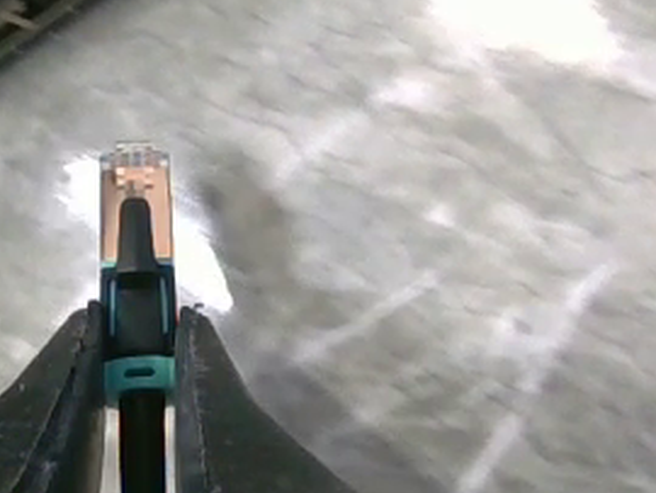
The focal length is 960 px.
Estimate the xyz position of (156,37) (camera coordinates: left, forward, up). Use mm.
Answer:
(33, 178, 40)

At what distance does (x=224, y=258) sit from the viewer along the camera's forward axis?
17.5 cm

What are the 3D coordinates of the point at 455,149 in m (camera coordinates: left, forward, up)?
(-0.021, 0.164, 0.016)

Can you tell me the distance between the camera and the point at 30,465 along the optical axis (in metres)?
0.09

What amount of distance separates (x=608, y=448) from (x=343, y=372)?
0.04 metres

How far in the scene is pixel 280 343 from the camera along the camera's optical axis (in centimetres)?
17.2

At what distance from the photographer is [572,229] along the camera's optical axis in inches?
6.29

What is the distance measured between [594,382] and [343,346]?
4.0 centimetres

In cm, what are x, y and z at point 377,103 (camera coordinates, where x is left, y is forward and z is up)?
(-0.8, 16.8, 2.5)

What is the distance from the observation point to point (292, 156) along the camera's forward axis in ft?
0.56

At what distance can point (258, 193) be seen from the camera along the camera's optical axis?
0.568 ft

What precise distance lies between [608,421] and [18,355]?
4.28 inches

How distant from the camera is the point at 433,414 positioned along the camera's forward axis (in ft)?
0.54

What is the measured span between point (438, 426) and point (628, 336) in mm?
33

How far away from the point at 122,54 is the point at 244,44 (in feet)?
0.08

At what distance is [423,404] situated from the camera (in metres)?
0.17

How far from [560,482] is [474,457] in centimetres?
1.3

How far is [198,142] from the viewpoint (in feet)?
0.58
